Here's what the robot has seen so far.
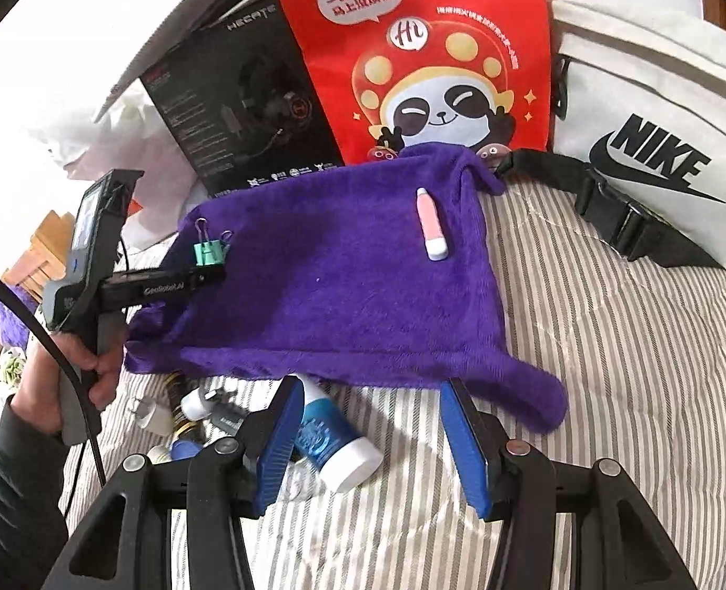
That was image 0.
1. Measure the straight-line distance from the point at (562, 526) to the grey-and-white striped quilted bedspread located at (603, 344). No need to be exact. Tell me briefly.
I get 5 inches.
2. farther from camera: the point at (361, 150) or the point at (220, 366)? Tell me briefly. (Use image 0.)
The point at (361, 150) is the more distant one.
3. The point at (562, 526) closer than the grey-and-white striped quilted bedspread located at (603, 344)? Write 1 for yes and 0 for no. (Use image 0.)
1
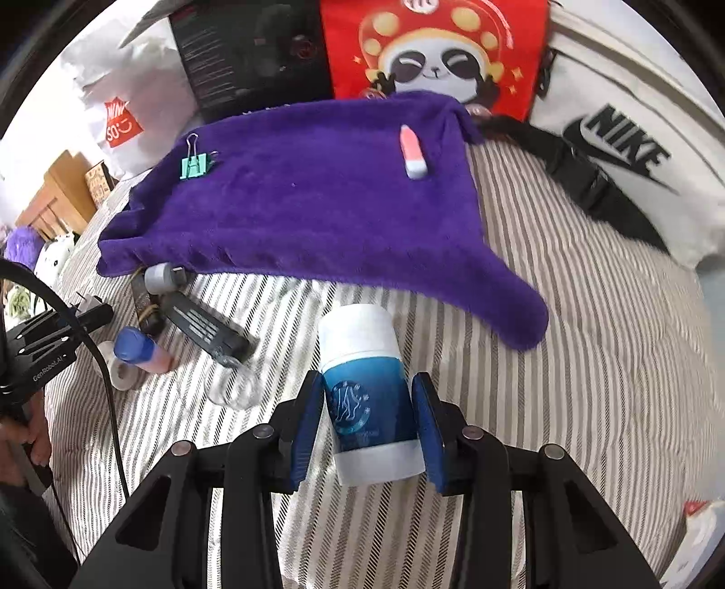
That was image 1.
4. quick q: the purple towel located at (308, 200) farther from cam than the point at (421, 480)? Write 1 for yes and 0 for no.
1
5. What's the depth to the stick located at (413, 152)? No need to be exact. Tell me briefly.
The stick located at (413, 152) sits about 8 inches away.
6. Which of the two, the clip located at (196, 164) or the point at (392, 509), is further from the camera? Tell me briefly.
The clip located at (196, 164) is the more distant one.
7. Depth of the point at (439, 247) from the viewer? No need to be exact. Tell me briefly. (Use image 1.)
5 inches.
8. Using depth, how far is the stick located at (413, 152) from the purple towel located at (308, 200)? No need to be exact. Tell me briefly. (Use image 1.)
Roughly 4 inches in a straight line.
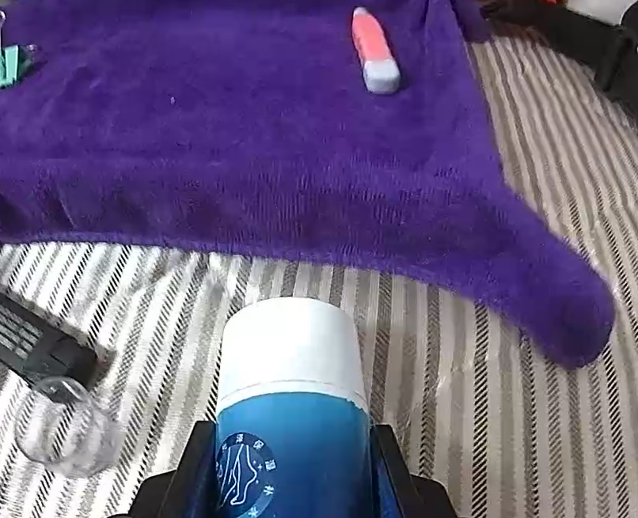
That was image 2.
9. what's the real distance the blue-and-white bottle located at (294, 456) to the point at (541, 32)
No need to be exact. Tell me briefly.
Just about 12 inches.
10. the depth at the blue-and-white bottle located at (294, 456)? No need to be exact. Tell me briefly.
Depth: 4 inches.
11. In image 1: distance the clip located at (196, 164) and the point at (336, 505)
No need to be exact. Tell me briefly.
~13 inches
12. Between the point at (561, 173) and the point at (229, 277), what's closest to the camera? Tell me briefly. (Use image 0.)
I'd say the point at (561, 173).
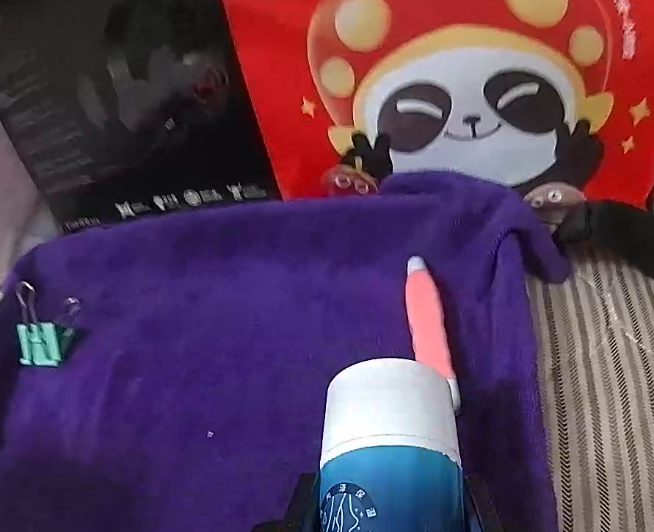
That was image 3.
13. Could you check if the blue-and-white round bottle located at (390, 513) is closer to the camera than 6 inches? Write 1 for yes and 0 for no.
1
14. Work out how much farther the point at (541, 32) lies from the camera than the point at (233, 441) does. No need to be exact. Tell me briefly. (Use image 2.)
That's about 7 inches.
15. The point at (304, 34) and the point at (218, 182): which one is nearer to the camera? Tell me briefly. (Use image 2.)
The point at (218, 182) is nearer the lens.
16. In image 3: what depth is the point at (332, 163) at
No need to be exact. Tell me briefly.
The depth is 10 inches.
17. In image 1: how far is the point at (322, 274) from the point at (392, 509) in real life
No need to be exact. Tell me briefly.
I'd say 5 inches.
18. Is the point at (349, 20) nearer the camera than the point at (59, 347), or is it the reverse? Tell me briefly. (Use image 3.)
It looks like the point at (349, 20) is nearer.
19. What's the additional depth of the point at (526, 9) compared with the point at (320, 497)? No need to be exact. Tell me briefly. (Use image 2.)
7 inches behind.
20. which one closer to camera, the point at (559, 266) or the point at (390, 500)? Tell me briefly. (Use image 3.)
The point at (390, 500), by the look of it.
